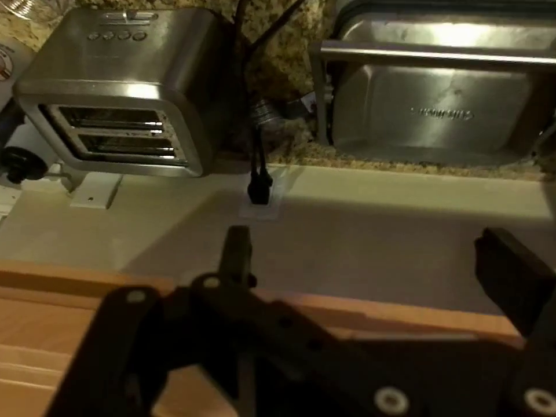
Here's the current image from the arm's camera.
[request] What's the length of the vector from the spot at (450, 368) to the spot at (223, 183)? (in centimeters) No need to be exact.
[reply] Roughly 69 cm.
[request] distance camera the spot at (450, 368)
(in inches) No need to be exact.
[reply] Around 3 in.
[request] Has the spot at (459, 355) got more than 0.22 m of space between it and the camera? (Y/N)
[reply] N
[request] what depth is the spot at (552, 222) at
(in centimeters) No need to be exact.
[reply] I'd say 64 cm.
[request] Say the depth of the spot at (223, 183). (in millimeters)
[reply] I'd say 754 mm.
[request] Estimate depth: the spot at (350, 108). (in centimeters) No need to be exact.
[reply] Close to 58 cm.
